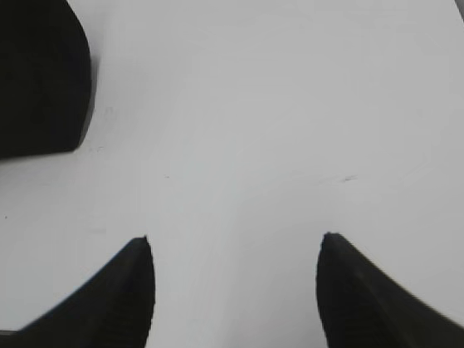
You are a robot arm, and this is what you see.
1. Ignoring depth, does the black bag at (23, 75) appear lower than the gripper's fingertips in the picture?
No.
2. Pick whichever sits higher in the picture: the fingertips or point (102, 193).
Point (102, 193) is higher in the picture.
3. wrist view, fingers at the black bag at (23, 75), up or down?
Move up in the image.
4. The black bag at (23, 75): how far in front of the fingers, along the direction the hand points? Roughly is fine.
The black bag at (23, 75): 26 cm.
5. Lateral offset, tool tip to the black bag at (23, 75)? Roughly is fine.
From here, 18 cm left.
